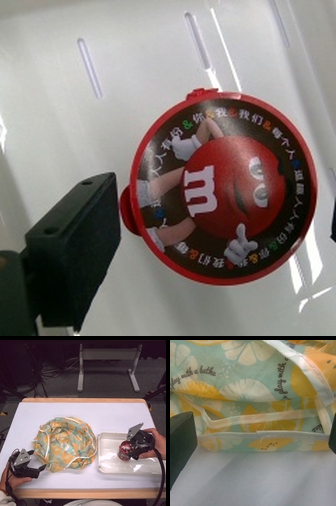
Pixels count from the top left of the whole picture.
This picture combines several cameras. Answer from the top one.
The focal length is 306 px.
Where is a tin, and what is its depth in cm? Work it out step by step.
Position in the image: (223, 201)
Endpoints: (156, 122), (290, 255)
Span in the image = √((290 − 156)² + (255 − 122)²) = 189 px
True span ≈ 5.8 cm
Depth = focal length × true span ÷ span in the image = 306 × 5.8 ÷ 189 = 9.4 cm
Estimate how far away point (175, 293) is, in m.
0.17
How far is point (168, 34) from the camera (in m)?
0.18
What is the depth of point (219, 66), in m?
0.18
